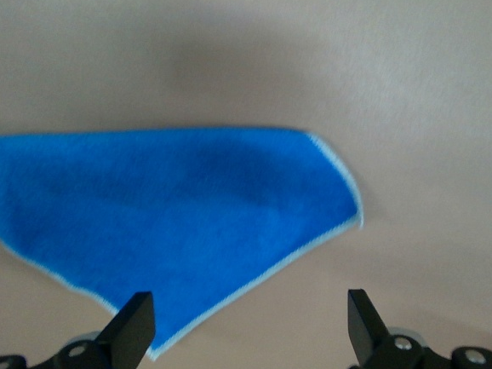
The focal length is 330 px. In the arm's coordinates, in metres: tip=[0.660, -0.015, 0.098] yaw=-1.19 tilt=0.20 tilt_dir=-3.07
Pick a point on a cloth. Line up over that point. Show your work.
Cloth: pixel (187, 216)
Going straight down, the gripper lands at: (265, 213)
Offset right in the picture: about -0.061 m
Offset up in the picture: about -0.002 m
Picture right, in the arm's axes = (cos(yaw), sin(yaw)) = (cos(-1.19), sin(-1.19)) = (0.372, -0.928)
Picture up, in the arm's axes = (-sin(yaw), cos(yaw)) = (0.928, 0.372)
Move = offset right * picture right + offset up * picture up = -0.061 * (0.372, -0.928) + (-0.002) * (0.928, 0.372) = (-0.025, 0.056) m
New position = tip + move = (0.660, -0.015) + (-0.025, 0.056) = (0.635, 0.041) m
Length of the move = sqrt((-0.025)^2 + 0.056^2) = 0.061 m
Lined up before moving (within 0.02 m)? 0.061 >= 0.02, so no
